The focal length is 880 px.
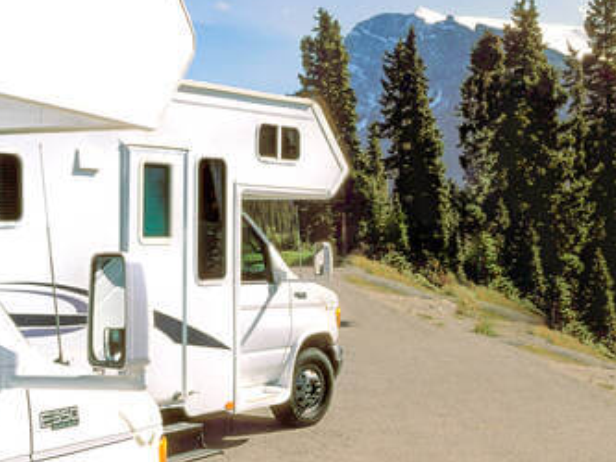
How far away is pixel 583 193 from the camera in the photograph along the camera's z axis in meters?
45.3

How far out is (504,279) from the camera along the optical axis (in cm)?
4385

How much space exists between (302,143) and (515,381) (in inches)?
241

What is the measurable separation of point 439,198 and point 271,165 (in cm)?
3560

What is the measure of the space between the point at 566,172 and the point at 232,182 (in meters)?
38.2

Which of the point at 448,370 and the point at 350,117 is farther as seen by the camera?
the point at 350,117

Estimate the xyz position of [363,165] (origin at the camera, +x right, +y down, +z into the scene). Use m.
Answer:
(3.12, -3.63, 48.37)

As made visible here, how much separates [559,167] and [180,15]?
4197cm

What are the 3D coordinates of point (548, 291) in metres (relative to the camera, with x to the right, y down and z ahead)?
(12.06, 3.01, 43.24)

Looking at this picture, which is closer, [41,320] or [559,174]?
[41,320]

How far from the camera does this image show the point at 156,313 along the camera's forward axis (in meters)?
7.92

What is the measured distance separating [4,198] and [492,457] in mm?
5362

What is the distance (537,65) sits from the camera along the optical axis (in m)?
45.1

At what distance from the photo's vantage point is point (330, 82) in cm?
4916

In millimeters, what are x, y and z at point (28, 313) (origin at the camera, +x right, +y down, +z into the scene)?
(-2181, 646, 7151)

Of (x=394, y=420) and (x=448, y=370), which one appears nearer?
(x=394, y=420)

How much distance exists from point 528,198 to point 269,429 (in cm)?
3689

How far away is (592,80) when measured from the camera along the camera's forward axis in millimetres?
47220

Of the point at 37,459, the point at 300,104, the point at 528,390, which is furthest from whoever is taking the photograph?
the point at 528,390

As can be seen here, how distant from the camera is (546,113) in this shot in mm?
43753

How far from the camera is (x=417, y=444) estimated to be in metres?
9.54

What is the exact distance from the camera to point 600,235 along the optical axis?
45487mm

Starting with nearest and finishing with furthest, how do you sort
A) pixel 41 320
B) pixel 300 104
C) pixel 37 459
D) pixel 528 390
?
pixel 37 459
pixel 41 320
pixel 300 104
pixel 528 390
